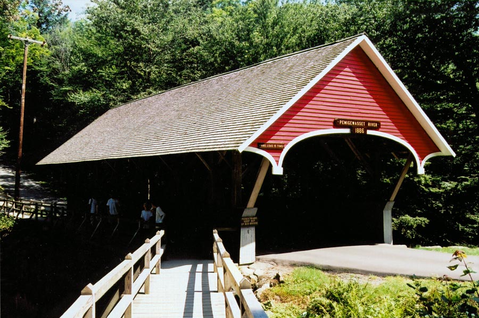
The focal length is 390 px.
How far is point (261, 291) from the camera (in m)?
8.070
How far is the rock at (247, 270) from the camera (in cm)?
943.0
